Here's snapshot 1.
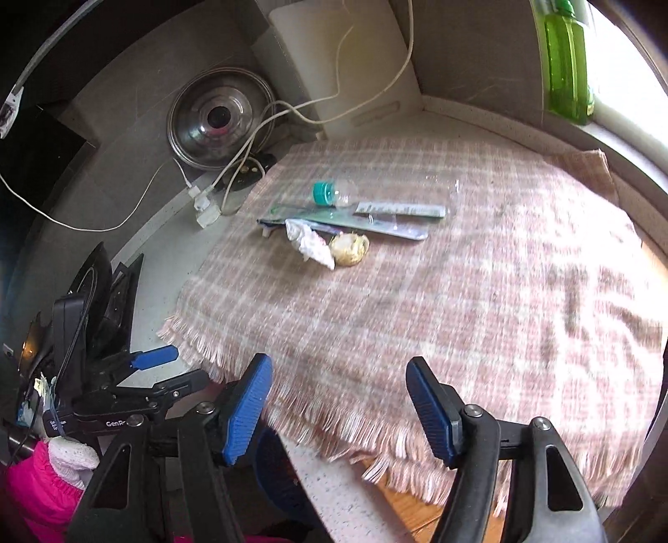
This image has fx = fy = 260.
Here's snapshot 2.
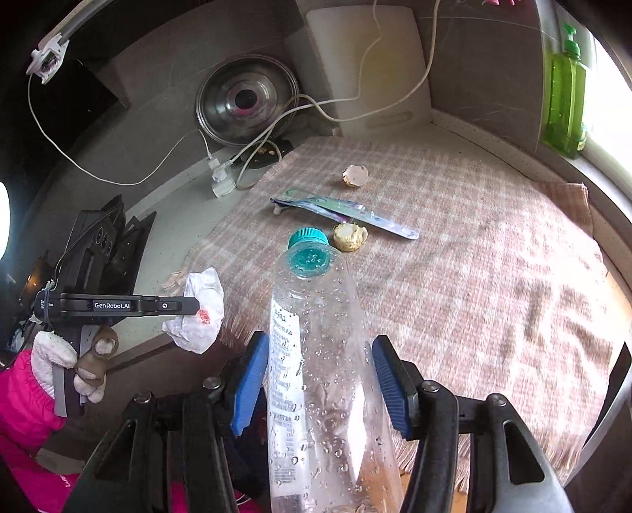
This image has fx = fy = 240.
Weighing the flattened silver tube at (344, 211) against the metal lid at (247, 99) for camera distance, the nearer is the flattened silver tube.
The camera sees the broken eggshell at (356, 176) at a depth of 38.7 centimeters.
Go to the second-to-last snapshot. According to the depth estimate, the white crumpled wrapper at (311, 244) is 27.3 centimeters from the camera.
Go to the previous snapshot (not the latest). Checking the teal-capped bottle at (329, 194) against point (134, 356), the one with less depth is point (134, 356).
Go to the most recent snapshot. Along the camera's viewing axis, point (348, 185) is 40.9 centimeters out.
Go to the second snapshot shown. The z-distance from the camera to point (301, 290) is 13.2 centimeters.
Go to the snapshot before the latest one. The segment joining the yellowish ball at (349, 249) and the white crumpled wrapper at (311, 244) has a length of 4.3 centimeters.
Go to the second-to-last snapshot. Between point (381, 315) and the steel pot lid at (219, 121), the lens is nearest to point (381, 315).
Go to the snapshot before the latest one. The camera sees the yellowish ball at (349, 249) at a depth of 28.3 centimeters.
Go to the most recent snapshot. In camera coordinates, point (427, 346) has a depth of 20.5 centimeters.
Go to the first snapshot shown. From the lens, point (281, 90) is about 50.1 centimeters away.
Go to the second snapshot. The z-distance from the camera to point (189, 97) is 50.2 centimeters.
